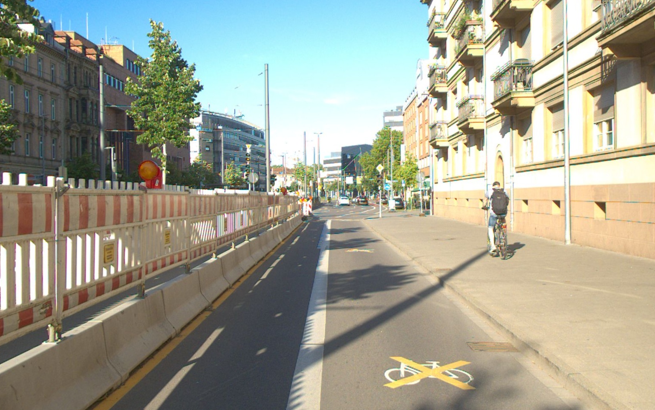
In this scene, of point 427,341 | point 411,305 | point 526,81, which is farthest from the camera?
point 526,81

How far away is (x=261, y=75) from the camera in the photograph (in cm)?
4610

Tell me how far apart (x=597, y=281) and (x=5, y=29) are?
985 centimetres

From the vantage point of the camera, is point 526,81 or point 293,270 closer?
point 293,270

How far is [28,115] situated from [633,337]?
66.2 metres

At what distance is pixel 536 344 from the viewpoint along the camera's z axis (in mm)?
7026

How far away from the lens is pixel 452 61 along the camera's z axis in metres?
40.6

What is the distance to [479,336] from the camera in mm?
7835

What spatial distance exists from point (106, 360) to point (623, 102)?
14.0 m

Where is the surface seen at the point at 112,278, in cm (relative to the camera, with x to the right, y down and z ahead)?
(-187, 61, 605)

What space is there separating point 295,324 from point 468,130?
26.6 metres

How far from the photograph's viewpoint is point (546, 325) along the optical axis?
25.7 feet

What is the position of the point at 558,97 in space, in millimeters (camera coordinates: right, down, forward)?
(7047, -3103, 20698)

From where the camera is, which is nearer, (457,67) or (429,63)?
(457,67)

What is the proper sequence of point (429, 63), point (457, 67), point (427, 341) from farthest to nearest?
1. point (429, 63)
2. point (457, 67)
3. point (427, 341)

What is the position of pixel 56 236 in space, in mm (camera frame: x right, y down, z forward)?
(-1871, 206, 4813)

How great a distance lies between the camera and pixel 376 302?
10.3m

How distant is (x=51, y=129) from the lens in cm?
7048

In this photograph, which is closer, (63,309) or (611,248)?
(63,309)

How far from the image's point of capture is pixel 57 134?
235 ft

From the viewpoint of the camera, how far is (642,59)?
48.9 feet

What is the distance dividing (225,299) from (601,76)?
1176 centimetres

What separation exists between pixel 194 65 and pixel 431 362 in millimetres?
15276
